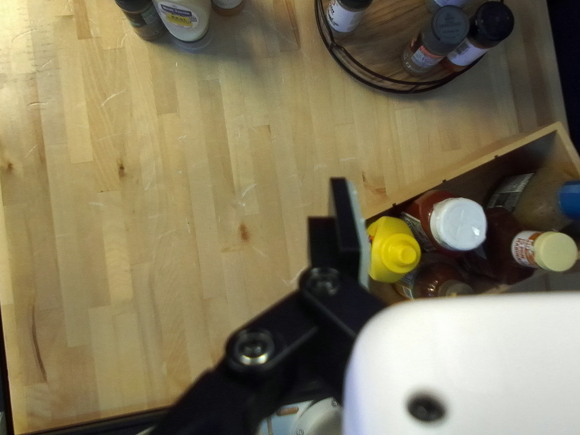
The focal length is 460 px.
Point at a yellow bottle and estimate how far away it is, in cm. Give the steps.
Position in the image: (394, 259)
Endpoints: (392, 217), (396, 281)
Size in the image = sqrt((396 - 392)**2 + (281 - 217)**2) = 64 px
Real size ~ 6.7 cm
Distance = focal length * real size / size in the image = 460 * 6.7 / 64 = 48.2 cm
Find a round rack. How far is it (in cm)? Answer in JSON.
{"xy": [365, 50], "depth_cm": 59.7}
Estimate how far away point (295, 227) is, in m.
0.601
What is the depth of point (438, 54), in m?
0.520
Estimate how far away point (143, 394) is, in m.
0.573
